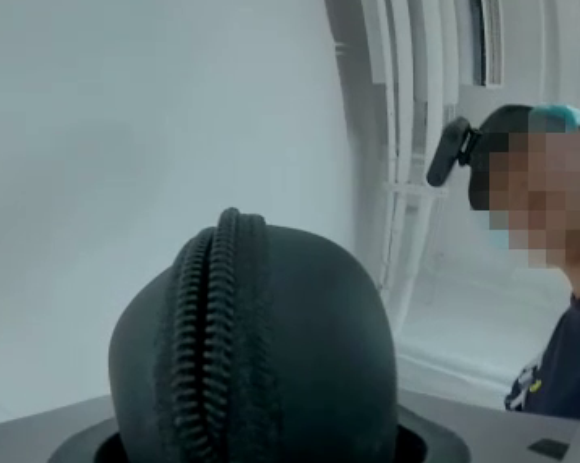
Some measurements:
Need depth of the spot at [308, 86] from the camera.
3.5 ft
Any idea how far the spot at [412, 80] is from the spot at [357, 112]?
1.5 ft
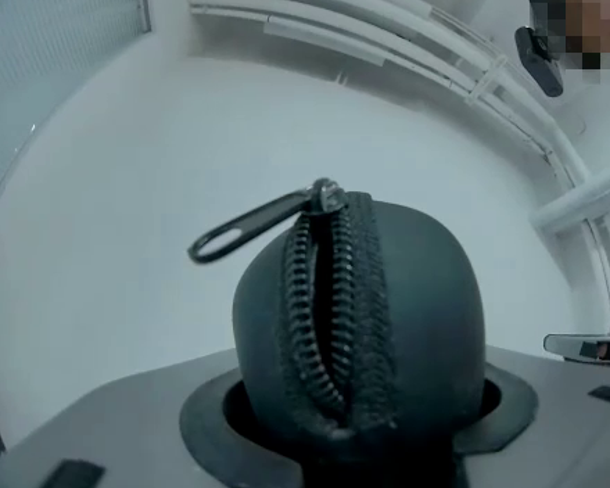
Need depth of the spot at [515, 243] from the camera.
2.9 ft
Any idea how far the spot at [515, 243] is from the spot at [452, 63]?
4.3 ft
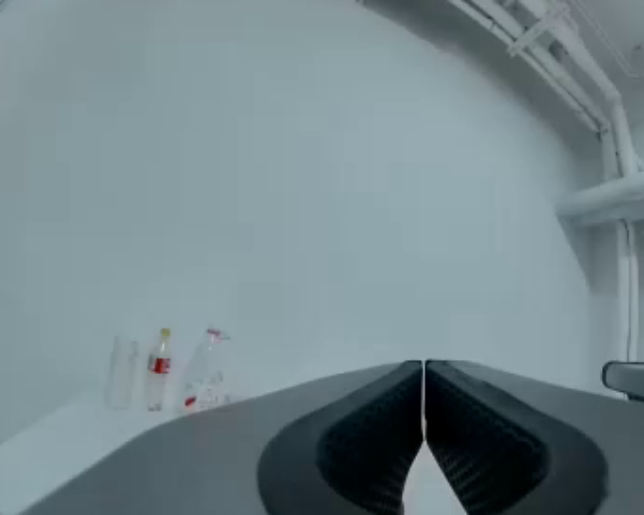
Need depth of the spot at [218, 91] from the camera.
3.3 ft
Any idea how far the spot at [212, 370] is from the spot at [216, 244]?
1.3 ft
